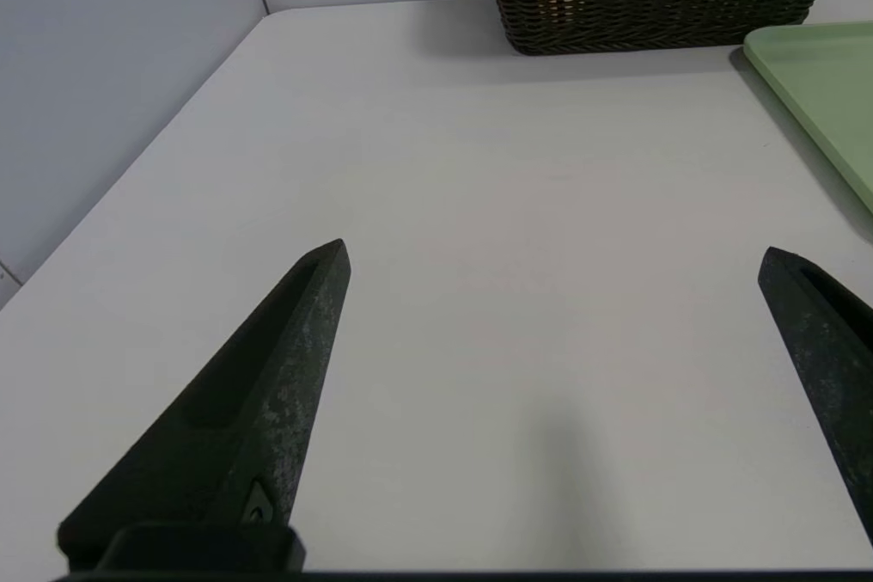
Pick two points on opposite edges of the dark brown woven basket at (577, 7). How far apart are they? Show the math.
Actual size ≈ 23.6 cm
Edge pixels: (500, 9), (808, 9)
Size in the image = 808 − 500 = 308 px
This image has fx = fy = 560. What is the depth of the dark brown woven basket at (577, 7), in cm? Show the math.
Distance from the camera = focal length × actual size / size in the image = 560 × 23.6 / 308 = 42.9 cm
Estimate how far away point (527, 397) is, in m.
0.210
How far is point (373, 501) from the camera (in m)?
0.184
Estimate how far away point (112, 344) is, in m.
0.243
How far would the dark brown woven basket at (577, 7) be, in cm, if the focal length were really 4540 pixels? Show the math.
Distance from the camera = focal length × actual size / size in the image = 4540 × 23.6 / 308 = 347.9 cm
